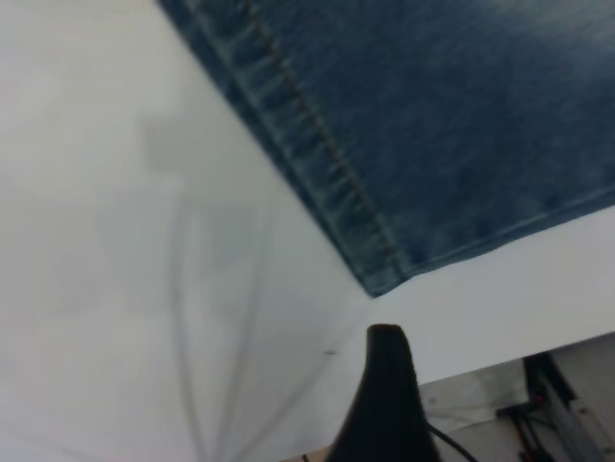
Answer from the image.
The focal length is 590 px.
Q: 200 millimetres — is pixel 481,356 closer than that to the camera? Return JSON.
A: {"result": false}
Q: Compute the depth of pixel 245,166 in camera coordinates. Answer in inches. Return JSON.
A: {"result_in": 10.6}
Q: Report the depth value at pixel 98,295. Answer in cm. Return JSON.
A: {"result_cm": 30.5}
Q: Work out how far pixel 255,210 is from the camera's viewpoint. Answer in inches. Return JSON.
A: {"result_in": 11.1}
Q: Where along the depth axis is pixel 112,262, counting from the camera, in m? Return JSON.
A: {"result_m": 0.298}
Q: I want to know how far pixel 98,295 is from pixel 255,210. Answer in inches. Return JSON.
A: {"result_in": 3.8}
